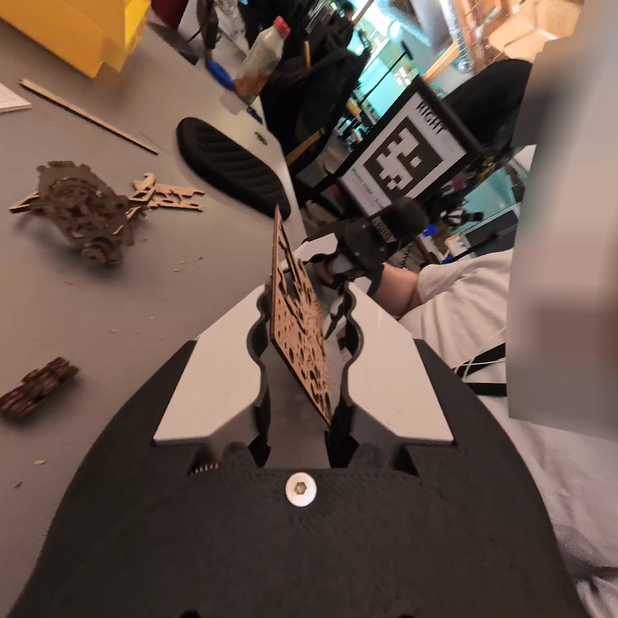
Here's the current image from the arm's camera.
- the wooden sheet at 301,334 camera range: 18 cm
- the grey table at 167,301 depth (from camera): 21 cm
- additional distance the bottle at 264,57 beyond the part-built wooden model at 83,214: 47 cm
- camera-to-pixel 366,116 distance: 463 cm
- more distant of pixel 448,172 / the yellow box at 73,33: pixel 448,172
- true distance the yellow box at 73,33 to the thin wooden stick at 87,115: 8 cm
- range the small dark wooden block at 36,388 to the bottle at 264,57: 83 cm
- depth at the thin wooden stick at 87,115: 25 cm
